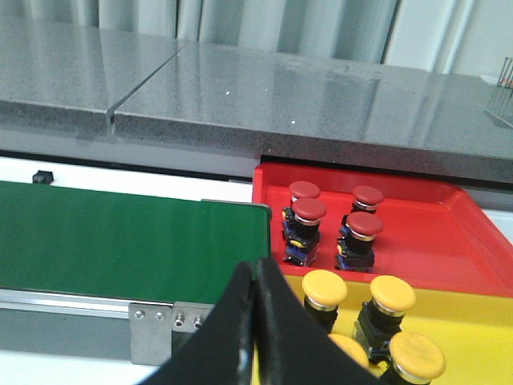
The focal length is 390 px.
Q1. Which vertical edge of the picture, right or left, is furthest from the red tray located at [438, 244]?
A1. Left

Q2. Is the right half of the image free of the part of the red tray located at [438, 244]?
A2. No

